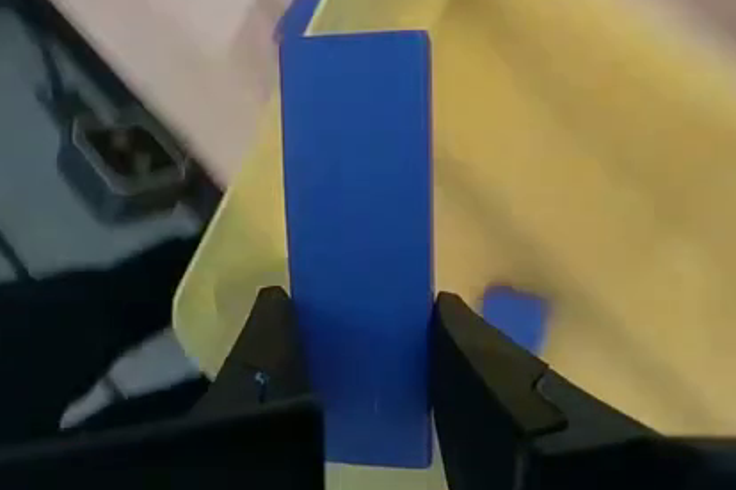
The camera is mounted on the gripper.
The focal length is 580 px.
In the real world, how wide is the blue block? [millimeters] Digits only.
Answer: 23
Compute the real length of the blue block. [millimeters] Digits only.
Answer: 71
What's the camera depth reading for the blue block? [millimeters] Digits only.
Answer: 92
